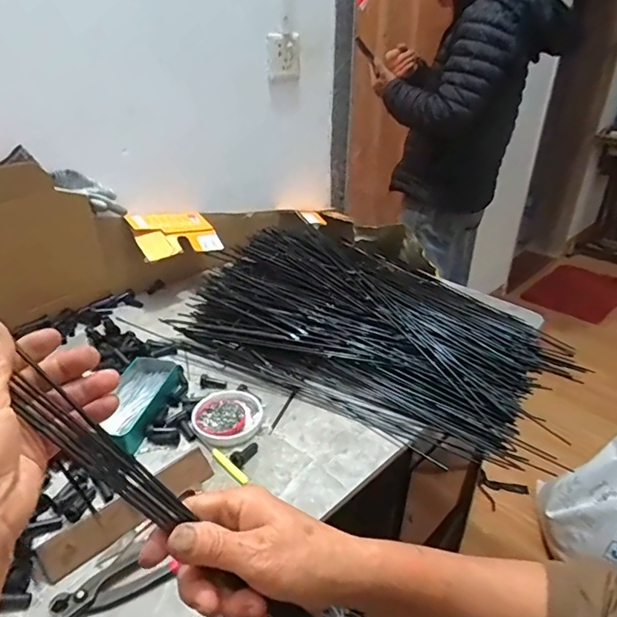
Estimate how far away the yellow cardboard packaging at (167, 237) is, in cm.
90.1
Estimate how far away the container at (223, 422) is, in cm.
62.2
